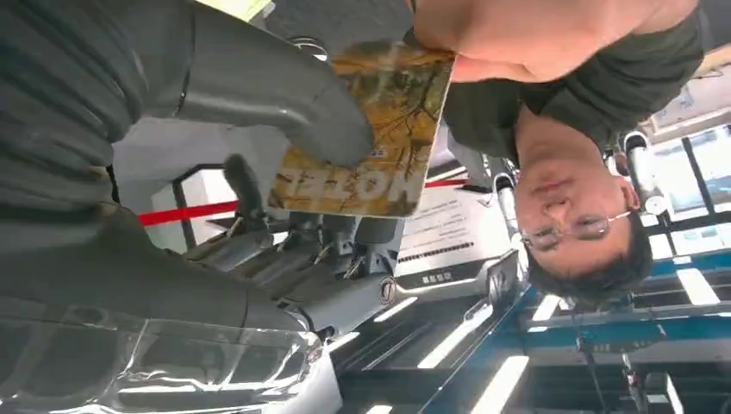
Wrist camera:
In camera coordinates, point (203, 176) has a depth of 351 cm.
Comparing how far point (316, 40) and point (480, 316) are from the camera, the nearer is point (316, 40).
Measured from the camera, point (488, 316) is 473 cm away.
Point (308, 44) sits 204 cm from the camera.
